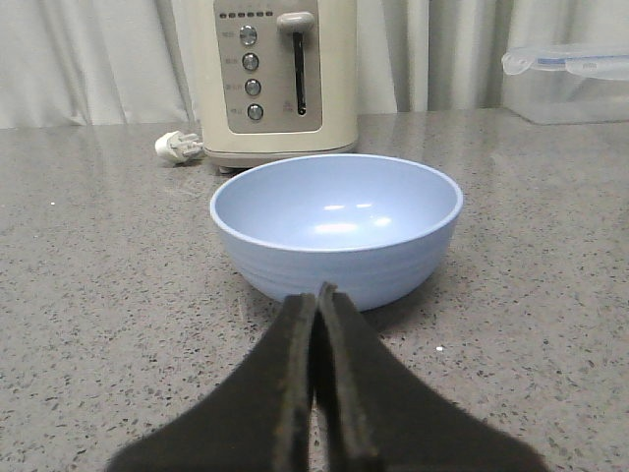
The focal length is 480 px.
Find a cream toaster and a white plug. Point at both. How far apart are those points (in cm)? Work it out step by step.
Cream toaster: at (277, 74), depth ≈ 40.3 cm
White plug: at (178, 147), depth ≈ 48.6 cm
Offset across the image ≈ 11.8 cm
Depth offset = 48.6 − 40.3 = 8.3 cm
Straight-line distance = √(offset across the image² + depth offset²) = √(11.8² + 8.3²) = 14.4 cm
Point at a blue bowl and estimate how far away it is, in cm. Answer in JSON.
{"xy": [336, 226], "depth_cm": 32.0}
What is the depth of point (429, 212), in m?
0.284
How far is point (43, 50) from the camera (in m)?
0.643
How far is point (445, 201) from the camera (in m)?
0.267
